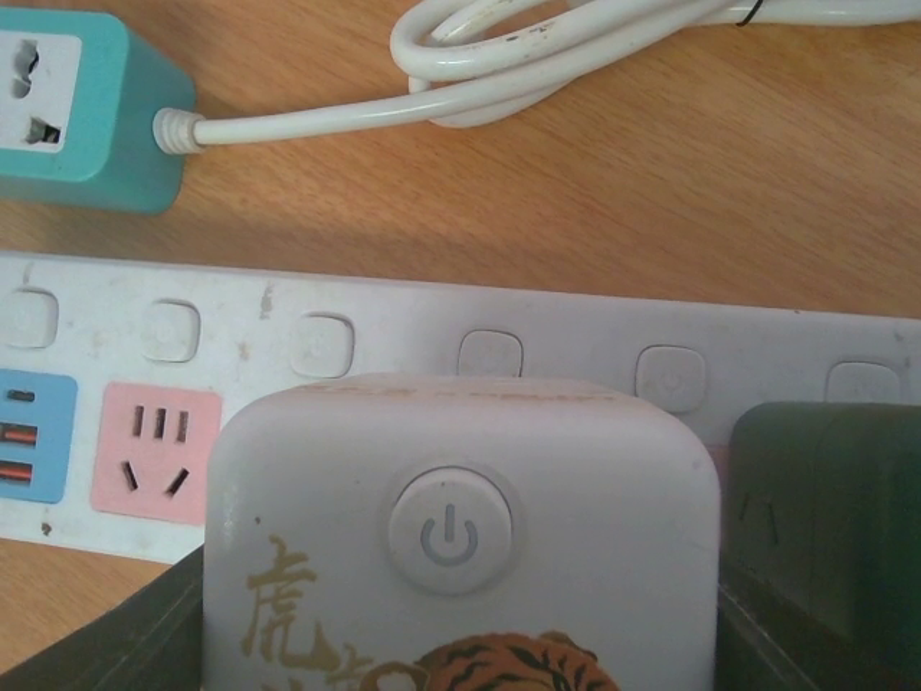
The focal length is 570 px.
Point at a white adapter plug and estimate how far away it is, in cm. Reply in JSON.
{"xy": [413, 533], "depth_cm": 5.8}
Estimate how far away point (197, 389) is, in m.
0.144
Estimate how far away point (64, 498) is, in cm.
14.7
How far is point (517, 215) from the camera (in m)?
0.167
